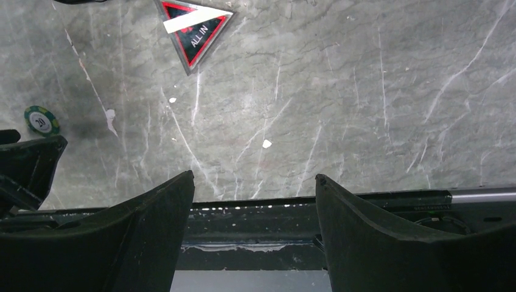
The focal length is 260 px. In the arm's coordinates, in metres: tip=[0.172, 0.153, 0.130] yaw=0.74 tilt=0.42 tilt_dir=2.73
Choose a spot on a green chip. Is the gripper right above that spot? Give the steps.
Green chip: at (40, 118)
Where the gripper would land: (280, 105)
Gap right in the picture ≈ -0.282 m
Gap up in the picture ≈ -0.030 m
Picture right, in the arm's axes = (cos(yaw), sin(yaw)) = (cos(0.74), sin(0.74)) = (0.738, 0.674)
Picture up, in the arm's axes = (-sin(yaw), cos(yaw)) = (-0.674, 0.738)
Move = gap right * picture right + gap up * picture up = -0.282 * (0.738, 0.674) + (-0.030) * (-0.674, 0.738) = (-0.188, -0.212) m
Target = tip + move = (0.172, 0.153) + (-0.188, -0.212) = (-0.016, -0.059) m
Distance to move = sqrt((-0.188)^2 + (-0.212)^2) = 0.283 m
Lined up (within 0.02 m)? 0.283 >= 0.02, so no
